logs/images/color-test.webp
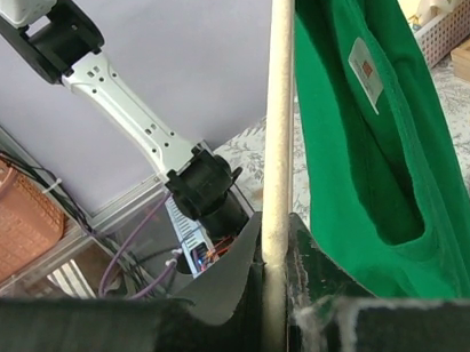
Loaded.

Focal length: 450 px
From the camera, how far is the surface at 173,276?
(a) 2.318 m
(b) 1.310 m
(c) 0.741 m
(c)

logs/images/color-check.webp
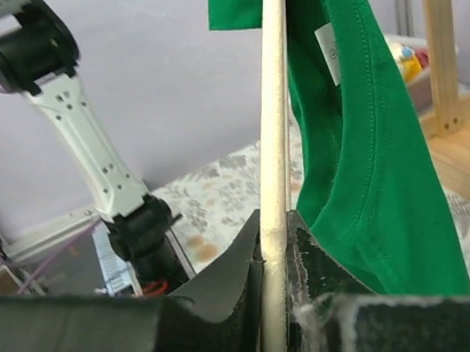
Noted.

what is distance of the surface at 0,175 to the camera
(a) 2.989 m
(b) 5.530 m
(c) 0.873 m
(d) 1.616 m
(c)

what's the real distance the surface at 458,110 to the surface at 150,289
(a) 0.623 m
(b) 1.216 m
(a)

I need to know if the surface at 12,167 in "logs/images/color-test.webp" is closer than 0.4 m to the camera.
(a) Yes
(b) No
(b)

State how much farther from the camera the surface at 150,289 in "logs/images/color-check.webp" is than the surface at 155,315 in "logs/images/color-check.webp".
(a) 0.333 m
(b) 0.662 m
(b)

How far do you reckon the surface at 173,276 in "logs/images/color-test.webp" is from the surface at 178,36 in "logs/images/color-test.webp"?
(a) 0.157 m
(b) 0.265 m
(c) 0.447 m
(c)

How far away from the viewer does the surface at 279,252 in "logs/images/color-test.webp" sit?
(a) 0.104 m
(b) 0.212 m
(a)

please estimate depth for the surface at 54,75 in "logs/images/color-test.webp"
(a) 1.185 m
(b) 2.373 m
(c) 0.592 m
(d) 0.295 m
(c)

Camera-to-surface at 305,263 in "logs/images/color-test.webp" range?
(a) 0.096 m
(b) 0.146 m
(a)

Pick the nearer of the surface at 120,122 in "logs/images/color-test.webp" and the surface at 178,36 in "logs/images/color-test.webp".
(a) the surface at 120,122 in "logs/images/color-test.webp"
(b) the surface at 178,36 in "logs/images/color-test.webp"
(a)

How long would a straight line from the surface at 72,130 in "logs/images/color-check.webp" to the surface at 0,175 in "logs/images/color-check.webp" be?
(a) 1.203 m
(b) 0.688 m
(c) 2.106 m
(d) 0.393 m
(d)

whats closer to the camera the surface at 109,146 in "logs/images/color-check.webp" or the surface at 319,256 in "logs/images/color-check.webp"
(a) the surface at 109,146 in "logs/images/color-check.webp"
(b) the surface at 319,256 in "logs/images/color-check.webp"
(b)

